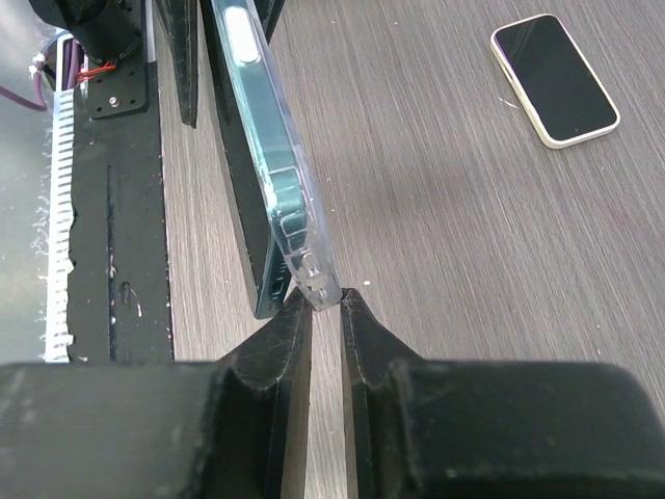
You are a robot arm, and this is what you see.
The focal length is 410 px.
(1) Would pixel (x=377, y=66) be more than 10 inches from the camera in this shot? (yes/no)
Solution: Yes
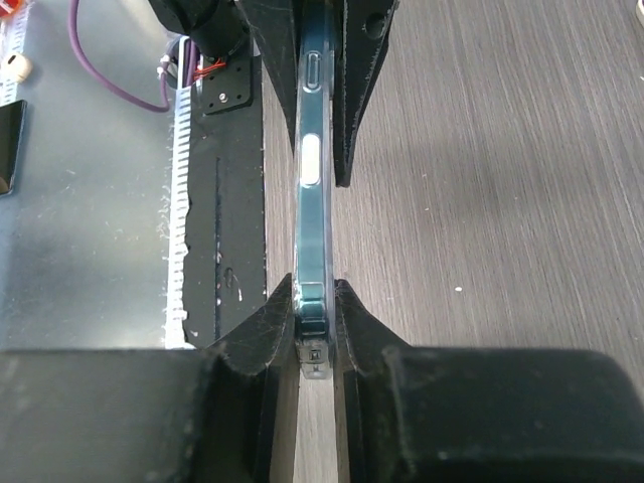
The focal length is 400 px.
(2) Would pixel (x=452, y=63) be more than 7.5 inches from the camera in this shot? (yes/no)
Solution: Yes
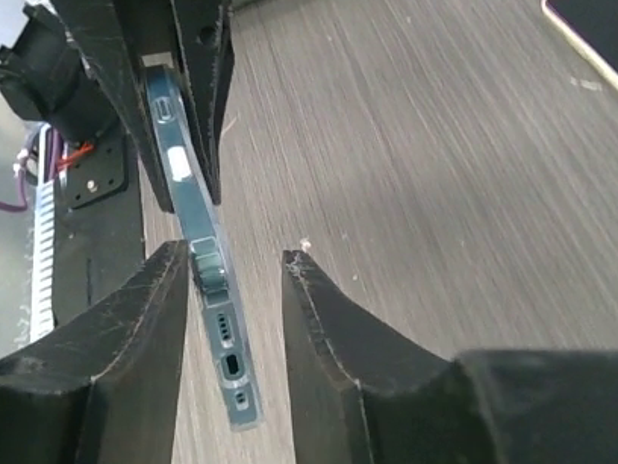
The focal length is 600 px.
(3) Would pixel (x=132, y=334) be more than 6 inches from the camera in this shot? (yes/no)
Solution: No
